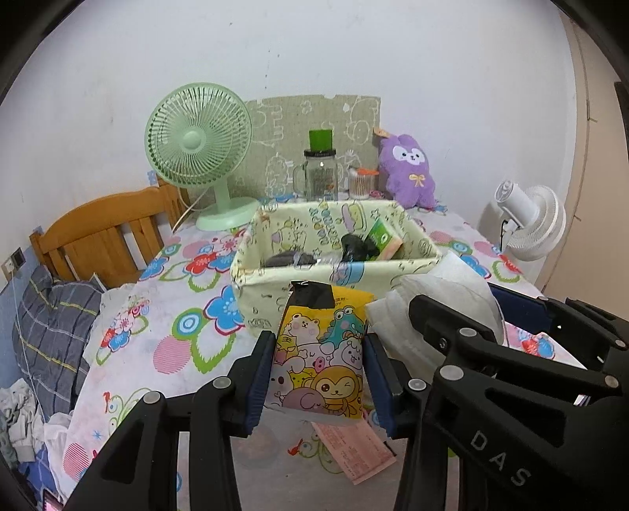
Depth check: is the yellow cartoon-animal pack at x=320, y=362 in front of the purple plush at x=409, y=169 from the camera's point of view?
yes

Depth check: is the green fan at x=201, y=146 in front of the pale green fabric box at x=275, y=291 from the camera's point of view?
no

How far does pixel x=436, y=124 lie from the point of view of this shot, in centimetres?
55.4 centimetres

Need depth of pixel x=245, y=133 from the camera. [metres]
0.378 metres

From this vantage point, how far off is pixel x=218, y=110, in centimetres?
32.4 centimetres

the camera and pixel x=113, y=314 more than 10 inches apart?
yes

